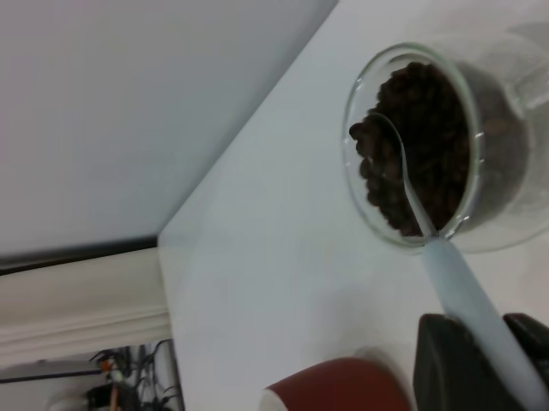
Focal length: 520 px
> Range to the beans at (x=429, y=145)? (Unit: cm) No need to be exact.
roughly 23 centimeters
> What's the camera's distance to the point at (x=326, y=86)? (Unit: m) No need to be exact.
roughly 0.42 meters
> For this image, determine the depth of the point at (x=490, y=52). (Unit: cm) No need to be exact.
roughly 27 centimeters
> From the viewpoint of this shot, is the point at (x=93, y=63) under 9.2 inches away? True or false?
false
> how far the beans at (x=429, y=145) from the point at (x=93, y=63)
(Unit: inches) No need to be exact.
roughly 12 inches
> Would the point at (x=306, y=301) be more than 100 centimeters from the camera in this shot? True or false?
false
